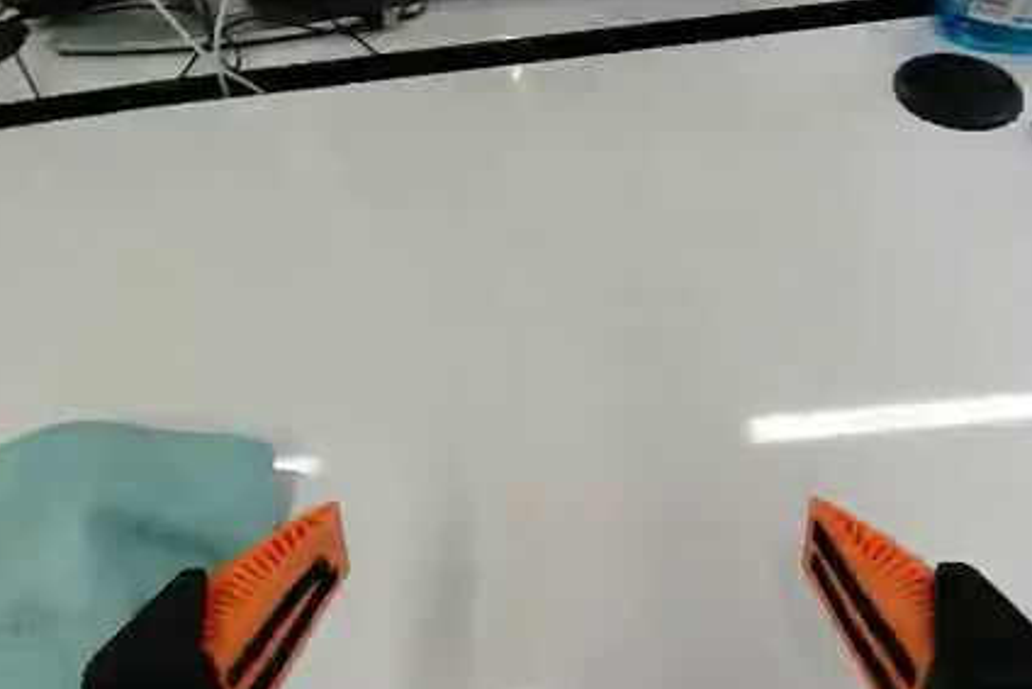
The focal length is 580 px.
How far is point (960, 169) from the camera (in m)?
0.381
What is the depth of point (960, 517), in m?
0.269
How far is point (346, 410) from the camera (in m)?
0.315
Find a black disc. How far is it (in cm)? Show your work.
Pixel: (952, 91)
Edges: (896, 92), (1021, 92)
Apparent size = 1021 - 896 = 125 px
Real size ≈ 8.9 cm
Distance = focal length · real size / apparent size = 580 · 8.9 / 125 = 41.3 cm
